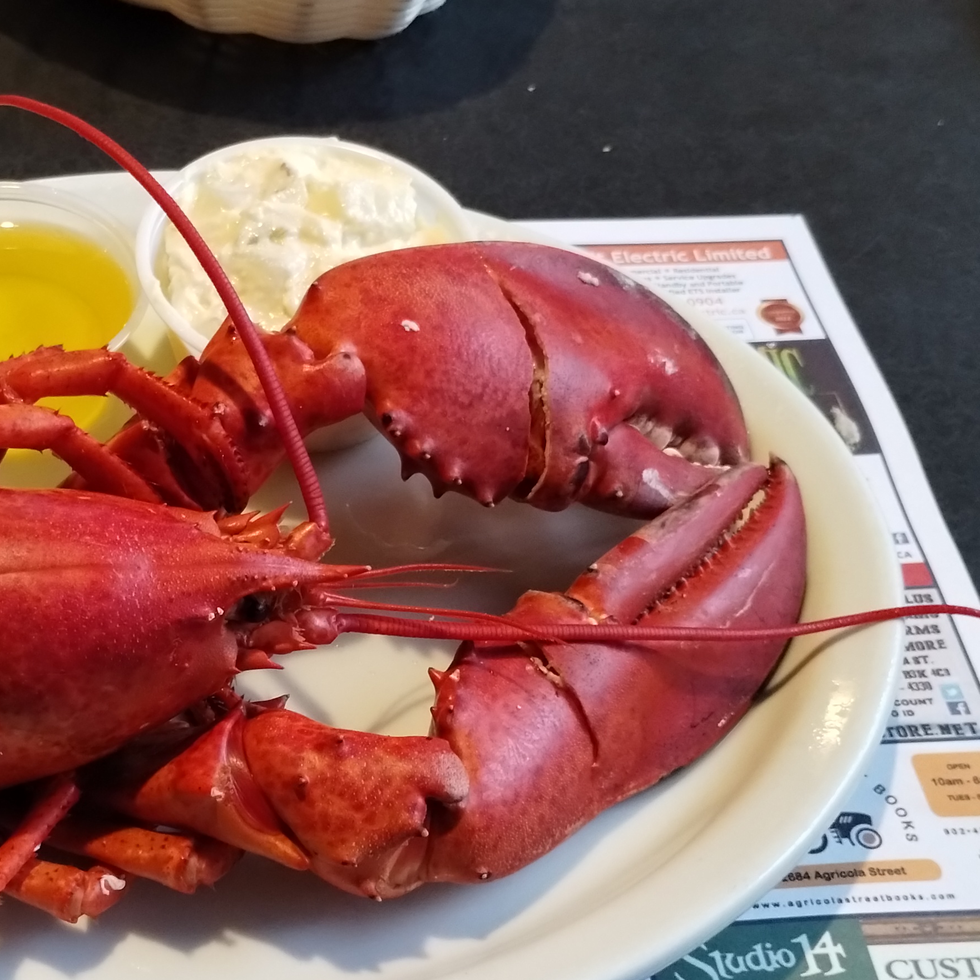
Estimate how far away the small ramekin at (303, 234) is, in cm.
40.4
